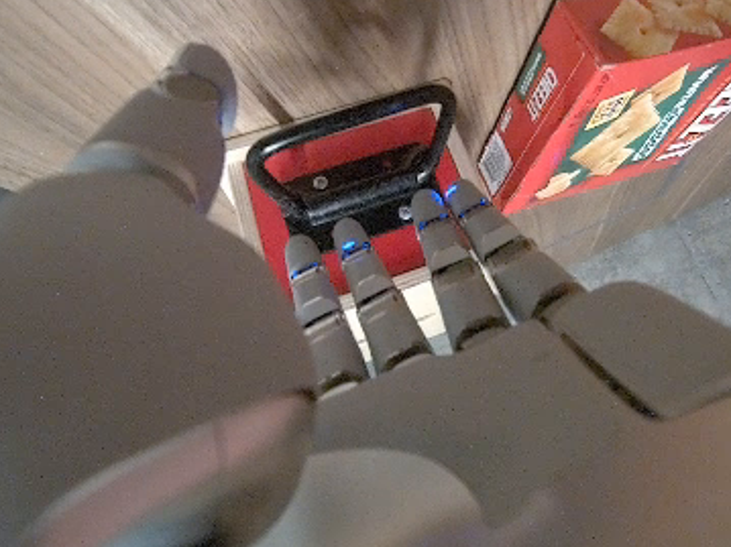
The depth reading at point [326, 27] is 21.3 centimetres.
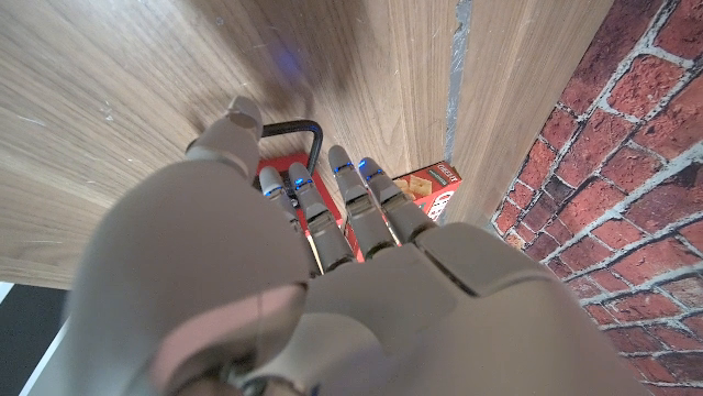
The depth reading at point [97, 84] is 15.3 centimetres.
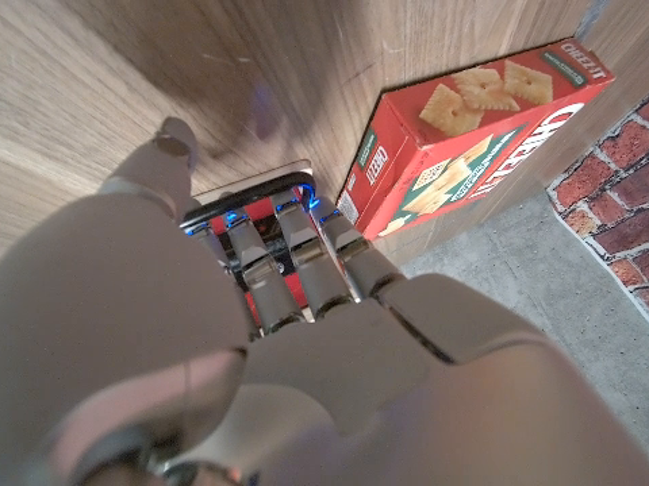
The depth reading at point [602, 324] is 85.1 centimetres.
